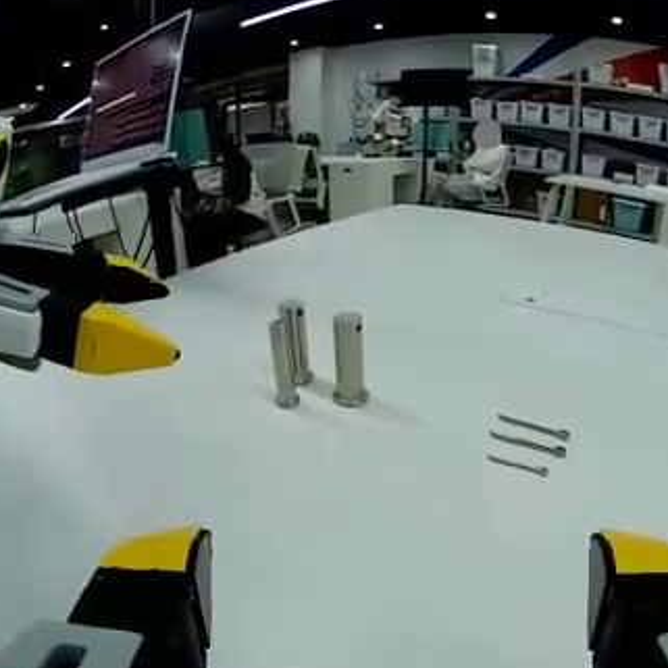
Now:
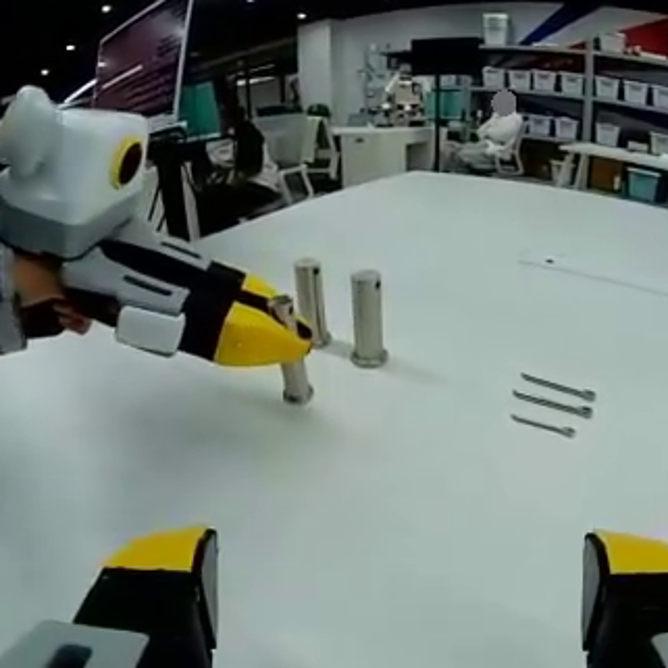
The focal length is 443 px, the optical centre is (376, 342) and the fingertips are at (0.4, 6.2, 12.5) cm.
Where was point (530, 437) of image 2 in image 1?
[506, 477]
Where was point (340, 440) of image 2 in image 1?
[324, 474]
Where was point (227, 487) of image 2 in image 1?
[215, 514]
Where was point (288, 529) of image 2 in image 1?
[273, 556]
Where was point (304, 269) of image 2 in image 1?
[288, 310]
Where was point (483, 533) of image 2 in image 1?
[460, 567]
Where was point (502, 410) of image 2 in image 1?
[479, 451]
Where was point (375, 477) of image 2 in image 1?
[356, 512]
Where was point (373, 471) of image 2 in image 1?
[355, 506]
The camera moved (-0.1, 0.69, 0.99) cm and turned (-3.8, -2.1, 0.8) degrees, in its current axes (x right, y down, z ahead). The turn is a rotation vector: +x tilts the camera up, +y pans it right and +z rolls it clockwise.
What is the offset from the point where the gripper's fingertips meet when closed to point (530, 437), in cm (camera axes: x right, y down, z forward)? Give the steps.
Same point in image 1: (506, 477)
Lens distortion: small
With the camera's turn undone = (506, 477) rotated by (3.8, 2.1, -0.8) degrees = (523, 445)
Shift in y = 445 - 437 = 8 px, too small to triangulate
Depth by eye ≈ 23.5 cm
Right of the camera ≈ 8.7 cm
Down from the camera ≈ 5.4 cm
From the fingertips = (right, down, depth) - fingertips = (8.7, 5.4, 23.5) - (0.4, 6.2, 12.5) = (8.3, -0.8, 11.0) cm
Is that point where the fingertips would close? no
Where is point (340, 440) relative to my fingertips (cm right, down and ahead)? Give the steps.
Same point in image 1: (324, 474)
Lens distortion: small
With the camera's turn undone = (324, 474) rotated by (3.8, 2.1, -0.8) degrees = (343, 443)
Shift in x = 343 - 340 = 3 px, too small to triangulate
Depth by eye ≈ 24.0 cm
Right of the camera = (x - centre x) · depth / focal length = (340 - 376) · 24.0 / 443 = -2.0 cm
Down from the camera = (y - centre y) · depth / focal length = (440 - 342) · 24.0 / 443 = 5.3 cm
From the fingertips = (right, down, depth) - fingertips = (-2.0, 5.3, 24.0) - (0.4, 6.2, 12.5) = (-2.4, -0.9, 11.5) cm
Is that point where the fingertips would close? no
